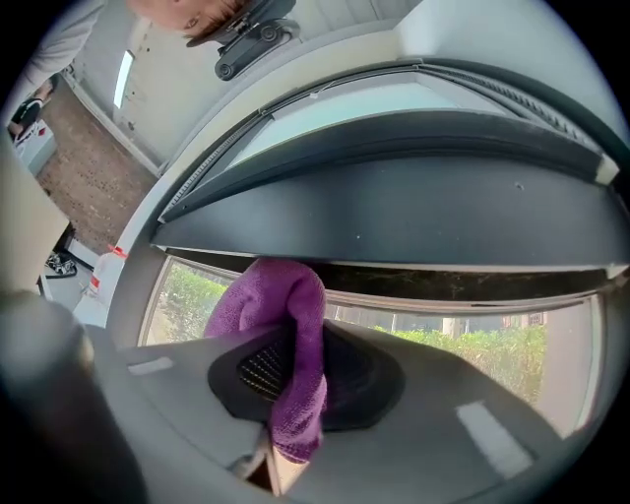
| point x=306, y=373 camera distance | 9 centimetres |
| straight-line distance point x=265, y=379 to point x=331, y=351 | 4 centimetres |
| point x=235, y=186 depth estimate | 15 centimetres |
